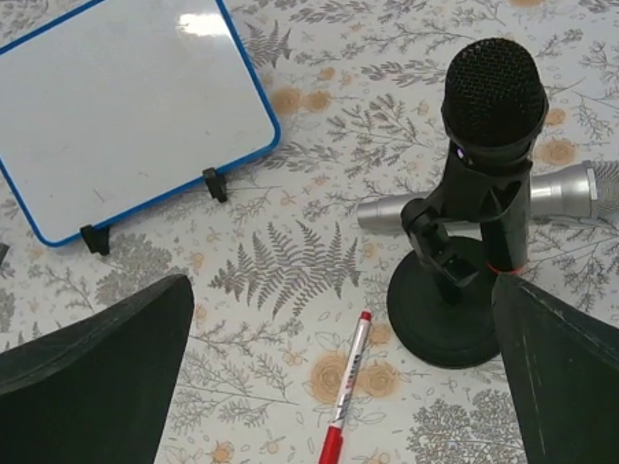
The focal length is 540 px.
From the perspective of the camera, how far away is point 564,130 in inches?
19.20

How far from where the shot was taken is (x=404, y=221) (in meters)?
0.307

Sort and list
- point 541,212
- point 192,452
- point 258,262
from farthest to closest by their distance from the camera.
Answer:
point 258,262
point 192,452
point 541,212

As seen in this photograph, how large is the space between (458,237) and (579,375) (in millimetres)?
385

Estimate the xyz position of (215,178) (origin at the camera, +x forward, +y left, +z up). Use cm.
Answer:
(56.3, 9.6, 5.5)

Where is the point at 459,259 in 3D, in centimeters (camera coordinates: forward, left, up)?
(33.7, -9.5, -1.7)

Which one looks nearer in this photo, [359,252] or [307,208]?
[359,252]

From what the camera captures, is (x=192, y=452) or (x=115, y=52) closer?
(x=192, y=452)

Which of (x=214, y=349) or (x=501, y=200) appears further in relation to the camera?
(x=214, y=349)

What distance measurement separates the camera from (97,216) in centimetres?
60.0

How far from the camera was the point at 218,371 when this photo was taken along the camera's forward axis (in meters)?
0.515

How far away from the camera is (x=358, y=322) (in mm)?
481

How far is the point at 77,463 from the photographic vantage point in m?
0.092

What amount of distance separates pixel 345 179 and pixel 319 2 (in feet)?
0.850

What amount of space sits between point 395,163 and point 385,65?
0.417 feet

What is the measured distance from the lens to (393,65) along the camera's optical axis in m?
0.583

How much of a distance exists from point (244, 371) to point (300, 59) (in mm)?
359

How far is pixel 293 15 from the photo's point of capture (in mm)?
664

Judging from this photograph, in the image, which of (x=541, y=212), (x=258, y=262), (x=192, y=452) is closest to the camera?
(x=541, y=212)

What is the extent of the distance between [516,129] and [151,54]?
43.1cm

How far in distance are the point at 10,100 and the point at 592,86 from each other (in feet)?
1.957

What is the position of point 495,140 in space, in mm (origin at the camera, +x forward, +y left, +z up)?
(242, -86, 42)

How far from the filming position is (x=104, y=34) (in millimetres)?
559
